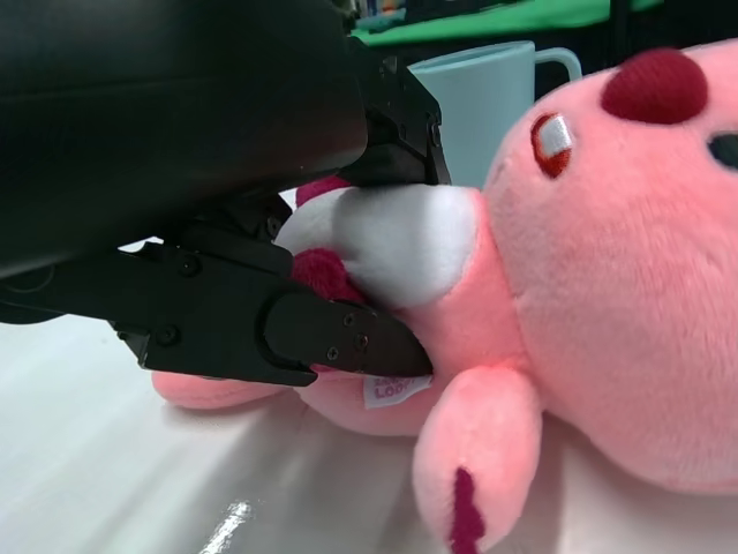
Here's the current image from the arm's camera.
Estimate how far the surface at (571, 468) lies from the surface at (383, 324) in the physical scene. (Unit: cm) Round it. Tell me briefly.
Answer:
Measured point to point, the surface at (383, 324) and the surface at (571, 468) are 8 centimeters apart.
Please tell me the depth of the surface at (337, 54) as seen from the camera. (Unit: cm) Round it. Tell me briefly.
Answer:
Seen from the camera, the surface at (337, 54) lies at a depth of 8 centimeters.
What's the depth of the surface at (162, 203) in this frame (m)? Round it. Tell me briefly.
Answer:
The surface at (162, 203) appears at a camera distance of 0.07 meters.
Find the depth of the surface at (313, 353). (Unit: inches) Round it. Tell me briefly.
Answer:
From where the picture was taken, the surface at (313, 353) is about 4 inches away.
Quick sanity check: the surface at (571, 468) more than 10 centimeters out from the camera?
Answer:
yes
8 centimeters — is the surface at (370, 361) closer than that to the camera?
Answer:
no
